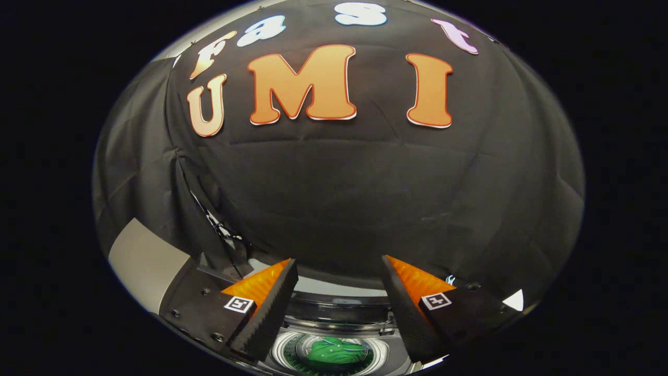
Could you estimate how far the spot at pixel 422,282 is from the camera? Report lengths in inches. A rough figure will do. 4 inches
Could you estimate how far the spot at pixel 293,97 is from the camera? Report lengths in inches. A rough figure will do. 17 inches
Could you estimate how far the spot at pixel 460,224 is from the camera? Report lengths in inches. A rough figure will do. 24 inches
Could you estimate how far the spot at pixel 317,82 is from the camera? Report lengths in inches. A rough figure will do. 16 inches
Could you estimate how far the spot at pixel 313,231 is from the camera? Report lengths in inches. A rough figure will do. 29 inches
